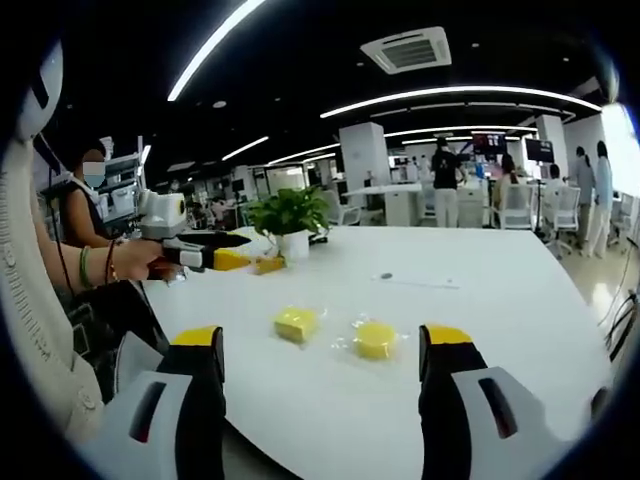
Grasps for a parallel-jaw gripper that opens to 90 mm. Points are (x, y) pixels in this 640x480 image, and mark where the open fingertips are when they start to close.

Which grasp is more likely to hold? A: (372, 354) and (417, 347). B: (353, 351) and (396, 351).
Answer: B

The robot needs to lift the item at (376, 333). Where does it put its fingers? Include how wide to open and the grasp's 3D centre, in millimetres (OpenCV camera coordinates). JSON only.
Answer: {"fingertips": [[354, 345], [398, 342]], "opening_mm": 90, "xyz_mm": [111, 219, 378]}

